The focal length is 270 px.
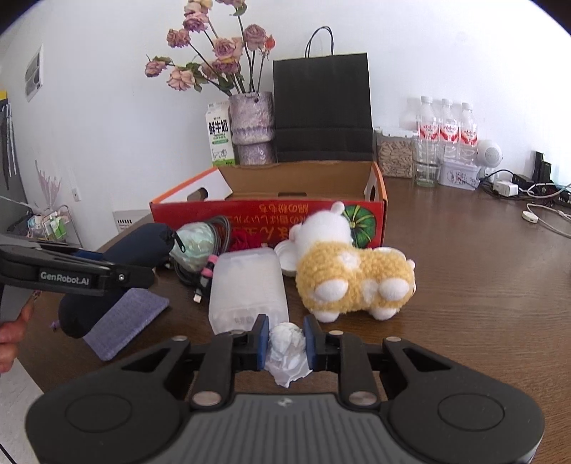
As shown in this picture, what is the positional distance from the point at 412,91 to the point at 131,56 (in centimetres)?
105.4

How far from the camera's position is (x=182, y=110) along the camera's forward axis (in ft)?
2.621

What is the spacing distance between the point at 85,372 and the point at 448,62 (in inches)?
38.00

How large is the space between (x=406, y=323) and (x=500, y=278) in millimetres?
160

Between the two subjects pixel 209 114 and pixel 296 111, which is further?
pixel 209 114

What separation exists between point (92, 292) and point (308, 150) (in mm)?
629

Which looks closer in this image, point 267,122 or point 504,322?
point 504,322

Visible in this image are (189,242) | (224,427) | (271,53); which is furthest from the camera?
(271,53)

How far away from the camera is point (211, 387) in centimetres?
6.1

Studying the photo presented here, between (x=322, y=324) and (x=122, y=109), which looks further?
(x=122, y=109)

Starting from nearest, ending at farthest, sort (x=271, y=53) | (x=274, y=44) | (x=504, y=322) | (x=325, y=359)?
(x=325, y=359), (x=504, y=322), (x=274, y=44), (x=271, y=53)

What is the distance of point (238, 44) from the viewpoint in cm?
48.2

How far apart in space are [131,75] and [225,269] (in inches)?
42.43

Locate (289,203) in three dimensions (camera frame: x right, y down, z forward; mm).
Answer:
(5, -62, 299)

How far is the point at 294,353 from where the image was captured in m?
0.113

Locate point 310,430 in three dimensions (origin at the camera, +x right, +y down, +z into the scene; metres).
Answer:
(0.005, 0.035, 0.046)

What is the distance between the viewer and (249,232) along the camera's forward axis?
0.335 meters

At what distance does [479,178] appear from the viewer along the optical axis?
1.868 ft

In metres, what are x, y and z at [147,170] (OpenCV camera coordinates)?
(-0.590, -0.370, 0.977)

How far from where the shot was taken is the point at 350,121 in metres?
0.582

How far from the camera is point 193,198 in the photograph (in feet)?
1.462

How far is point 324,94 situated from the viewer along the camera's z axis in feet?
1.875

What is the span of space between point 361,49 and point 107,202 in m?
1.341
